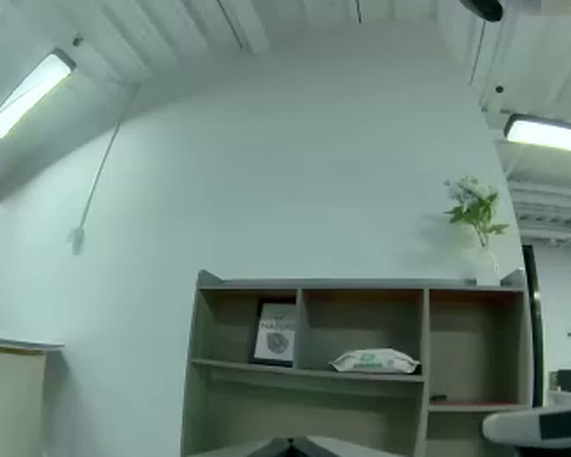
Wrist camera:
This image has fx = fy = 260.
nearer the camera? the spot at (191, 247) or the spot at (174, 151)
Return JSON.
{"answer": "spot at (191, 247)"}

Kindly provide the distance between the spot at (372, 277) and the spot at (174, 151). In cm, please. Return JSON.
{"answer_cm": 113.3}

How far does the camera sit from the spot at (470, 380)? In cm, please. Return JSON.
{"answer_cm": 52.4}

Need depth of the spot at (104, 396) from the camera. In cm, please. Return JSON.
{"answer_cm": 80.4}

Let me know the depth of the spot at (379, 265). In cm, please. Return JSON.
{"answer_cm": 75.5}

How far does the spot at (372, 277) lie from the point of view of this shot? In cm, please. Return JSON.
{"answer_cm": 74.4}

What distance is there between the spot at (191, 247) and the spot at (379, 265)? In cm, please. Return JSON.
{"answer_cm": 68.1}

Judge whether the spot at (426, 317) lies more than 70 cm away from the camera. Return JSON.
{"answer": false}

